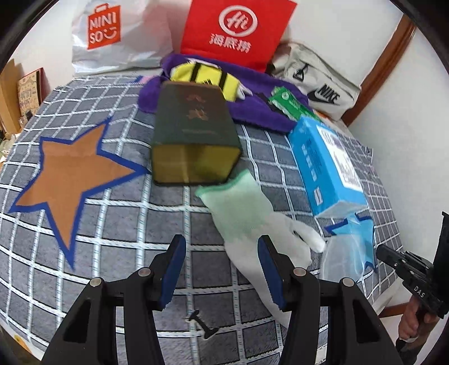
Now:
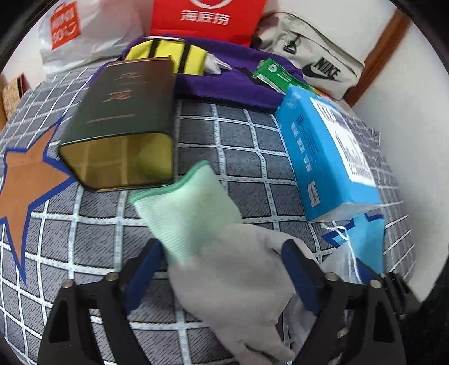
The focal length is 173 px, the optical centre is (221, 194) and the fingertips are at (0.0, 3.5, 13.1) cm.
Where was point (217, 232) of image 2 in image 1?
[260, 219]
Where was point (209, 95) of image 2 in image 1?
[242, 119]
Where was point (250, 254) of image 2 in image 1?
[281, 232]
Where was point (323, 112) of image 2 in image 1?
[325, 137]
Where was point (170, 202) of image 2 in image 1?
[227, 196]
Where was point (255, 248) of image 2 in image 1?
[285, 231]
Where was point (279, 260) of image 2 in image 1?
[299, 238]
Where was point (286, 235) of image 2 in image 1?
[302, 224]
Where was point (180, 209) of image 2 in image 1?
[234, 201]
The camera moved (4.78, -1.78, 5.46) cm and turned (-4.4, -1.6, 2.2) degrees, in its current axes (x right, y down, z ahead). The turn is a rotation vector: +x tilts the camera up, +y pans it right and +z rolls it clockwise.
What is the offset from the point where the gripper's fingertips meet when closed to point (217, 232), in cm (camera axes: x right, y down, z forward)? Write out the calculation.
In image 1: (260, 219)
Lens distortion: small
Without the rotation = (260, 219) rotated by (4.4, 1.6, -2.2) degrees = (265, 204)
Shift in x = 265 - 217 = 48 px
Pixels from centre = 265 - 221 = 44 px
Depth = (focal length · move right - pixels from centre · move ahead) / shift = (173 · 4.78 - 44 · 5.46) / 48 = (826.94 - 240.24) / 48 = 586.7 / 48 = 12.2 cm
Right of the camera = (x - centre x) · depth / focal length = (217 - 221) · 12.2 / 173 = -0.3 cm
Down from the camera = (y - centre y) · depth / focal length = (232 - 194) · 12.2 / 173 = 2.7 cm
Offset = (right, down, depth) - fingertips = (-0.3, 2.7, 12.2) - (0.0, 3.5, 13.1) = (-0.3, -0.8, -0.9) cm
Between the fingers? yes
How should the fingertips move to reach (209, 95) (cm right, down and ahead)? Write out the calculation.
In image 1: (242, 119)
Lens distortion: too large to triangulate
Depth ≈ 17.8 cm
Right of the camera ≈ -1.5 cm
Down from the camera ≈ -11.7 cm
Offset = (right, down, depth) - fingertips = (-1.5, -11.7, 17.8) - (0.0, 3.5, 13.1) = (-1.5, -15.2, 4.7) cm
Between the fingers? no
